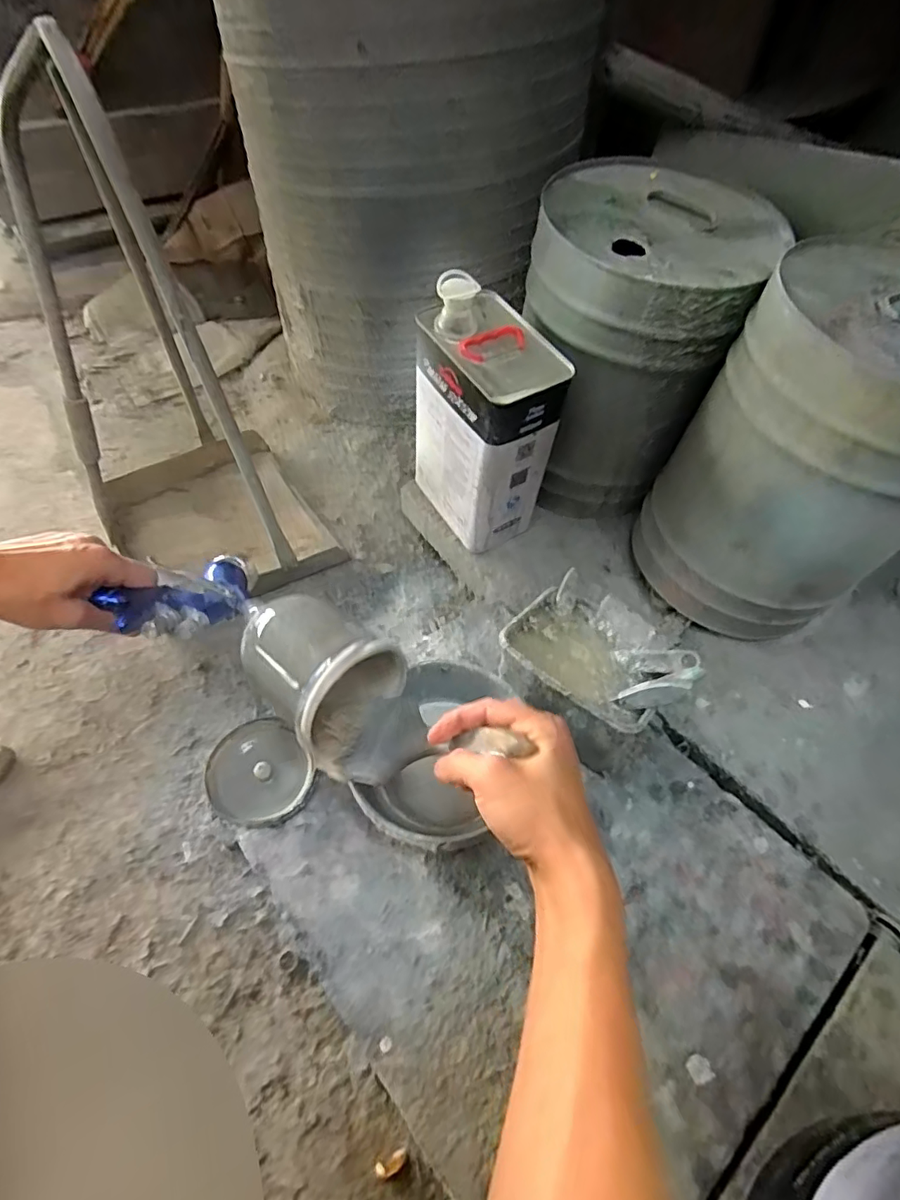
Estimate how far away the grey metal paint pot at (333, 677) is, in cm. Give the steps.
Opposite edges: (251, 608), (394, 697)
Real size ≈ 13.7 cm
Size in pixels = √((394 - 251)² + (697 - 608)²) = 168 px
Focal length ≈ 550 px
Depth = focal length · real size / size in pixels = 550 · 13.7 / 168 = 44.9 cm
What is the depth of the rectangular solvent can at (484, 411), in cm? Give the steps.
Opposite edges: (515, 309), (450, 531)
Real size ≈ 28.2 cm
Size in pixels = √((515 - 450)² + (531 - 309)²) = 231 px
Depth = focal length · real size / size in pixels = 550 · 28.2 / 231 = 67.1 cm
